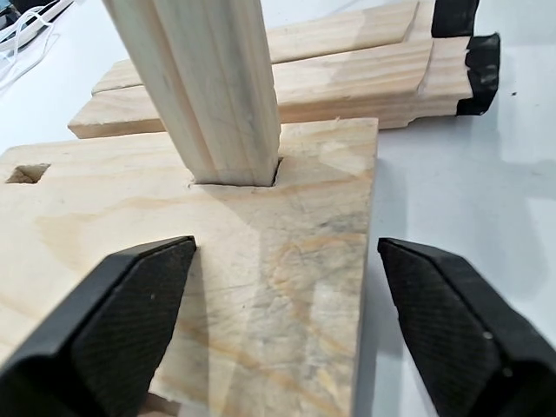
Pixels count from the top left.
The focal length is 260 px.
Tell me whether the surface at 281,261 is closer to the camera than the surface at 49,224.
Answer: yes
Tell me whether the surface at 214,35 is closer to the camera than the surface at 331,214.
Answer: yes
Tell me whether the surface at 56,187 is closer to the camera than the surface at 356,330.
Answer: no
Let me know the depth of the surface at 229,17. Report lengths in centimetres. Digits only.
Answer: 7
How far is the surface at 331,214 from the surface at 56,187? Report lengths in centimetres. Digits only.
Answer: 14
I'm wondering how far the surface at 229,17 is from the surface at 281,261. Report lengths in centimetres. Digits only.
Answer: 7
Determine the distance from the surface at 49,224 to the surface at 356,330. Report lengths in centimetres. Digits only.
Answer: 14
